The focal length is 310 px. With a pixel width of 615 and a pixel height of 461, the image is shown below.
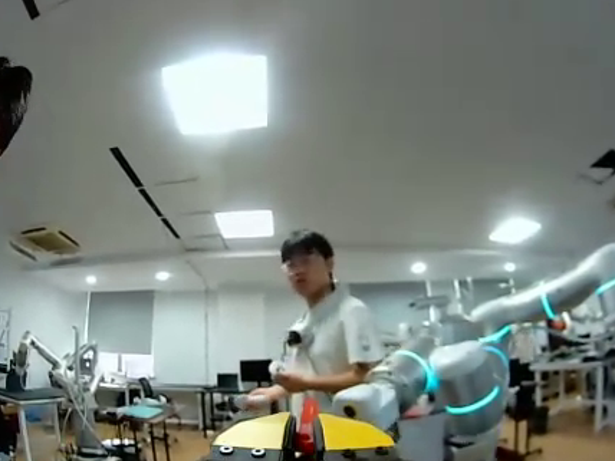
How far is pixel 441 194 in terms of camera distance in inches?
114.22

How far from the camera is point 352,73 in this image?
1.598 m

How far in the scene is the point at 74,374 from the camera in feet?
6.452

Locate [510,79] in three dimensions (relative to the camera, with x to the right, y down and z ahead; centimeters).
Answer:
(128.7, -105.7, 148.2)

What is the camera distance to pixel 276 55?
1447 millimetres

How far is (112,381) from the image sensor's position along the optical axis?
410.6cm

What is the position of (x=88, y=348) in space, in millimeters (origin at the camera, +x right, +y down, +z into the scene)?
(-2298, 1105, 2386)

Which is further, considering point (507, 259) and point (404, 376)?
point (507, 259)

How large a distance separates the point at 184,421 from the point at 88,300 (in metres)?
3.086

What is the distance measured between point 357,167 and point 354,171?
6.5 centimetres

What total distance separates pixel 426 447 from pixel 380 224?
2573 millimetres

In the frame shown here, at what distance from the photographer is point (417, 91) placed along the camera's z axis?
1701 millimetres

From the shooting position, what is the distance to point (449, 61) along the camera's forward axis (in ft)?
4.749

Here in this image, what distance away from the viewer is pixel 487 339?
664 millimetres

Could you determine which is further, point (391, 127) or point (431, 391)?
point (391, 127)

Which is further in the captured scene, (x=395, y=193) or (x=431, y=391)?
(x=395, y=193)

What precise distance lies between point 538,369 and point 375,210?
107.14 inches

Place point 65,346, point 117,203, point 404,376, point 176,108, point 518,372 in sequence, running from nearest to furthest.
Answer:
point 404,376, point 176,108, point 518,372, point 117,203, point 65,346

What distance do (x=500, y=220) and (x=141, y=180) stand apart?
4.066 m

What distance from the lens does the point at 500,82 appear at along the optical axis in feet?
4.997

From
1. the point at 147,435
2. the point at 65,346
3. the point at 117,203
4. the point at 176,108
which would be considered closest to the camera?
the point at 176,108

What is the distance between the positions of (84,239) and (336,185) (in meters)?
3.028

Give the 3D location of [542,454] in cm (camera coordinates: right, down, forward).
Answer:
(215.8, 186.8, 153.3)
